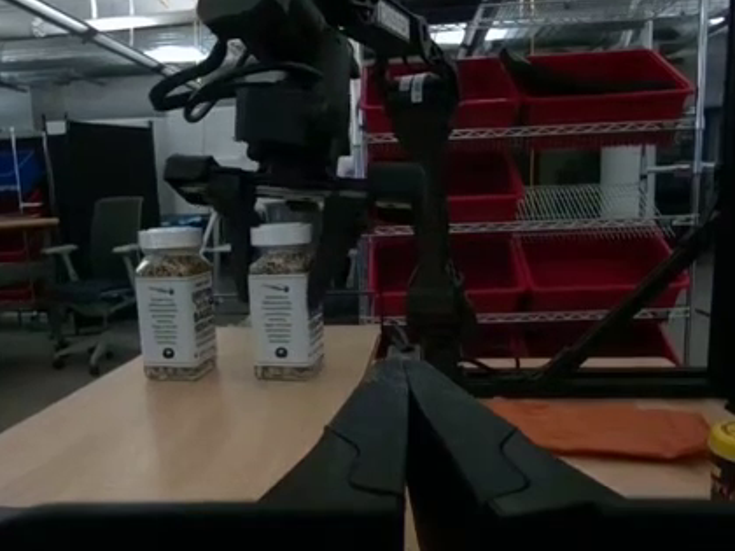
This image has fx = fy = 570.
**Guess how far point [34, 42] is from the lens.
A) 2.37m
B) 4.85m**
B

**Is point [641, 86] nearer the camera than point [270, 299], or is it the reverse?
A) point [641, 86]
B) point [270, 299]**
B

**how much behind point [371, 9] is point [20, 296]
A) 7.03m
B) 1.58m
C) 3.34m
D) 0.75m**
C

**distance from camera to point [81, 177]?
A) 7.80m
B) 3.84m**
B

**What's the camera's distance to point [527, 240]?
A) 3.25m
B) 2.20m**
B

